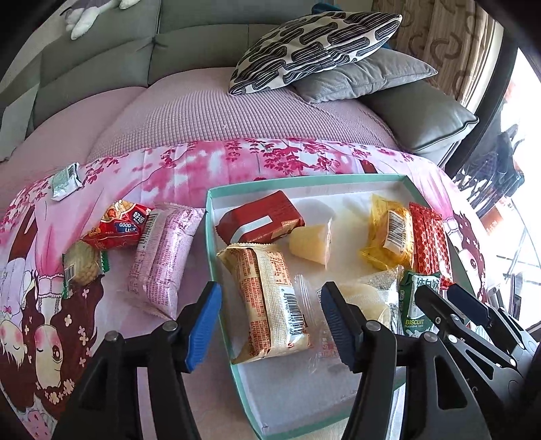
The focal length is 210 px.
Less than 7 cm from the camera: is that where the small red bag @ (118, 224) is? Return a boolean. False
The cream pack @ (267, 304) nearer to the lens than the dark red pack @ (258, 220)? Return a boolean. True
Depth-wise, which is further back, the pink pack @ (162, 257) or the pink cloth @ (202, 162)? The pink cloth.
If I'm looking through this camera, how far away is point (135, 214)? About 17.7 cm.
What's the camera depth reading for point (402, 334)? About 13.6 cm.
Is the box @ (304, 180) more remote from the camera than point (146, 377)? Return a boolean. True
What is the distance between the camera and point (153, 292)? About 13.7 cm.
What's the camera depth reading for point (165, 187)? About 23.0 cm.
